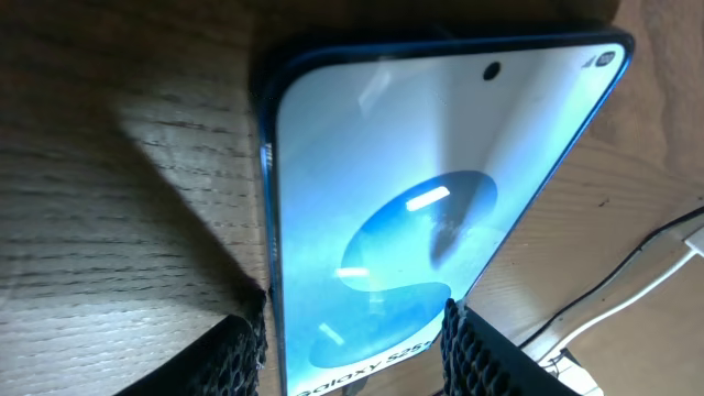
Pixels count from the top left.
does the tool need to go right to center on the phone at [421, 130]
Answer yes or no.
Yes
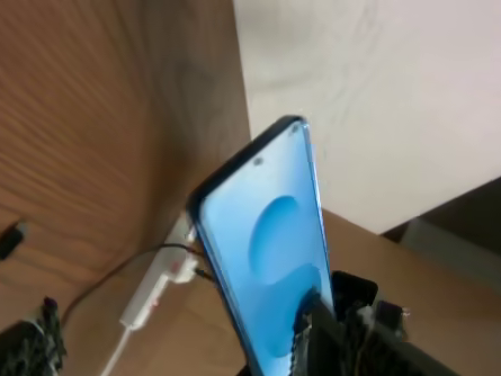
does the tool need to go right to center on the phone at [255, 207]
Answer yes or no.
Yes
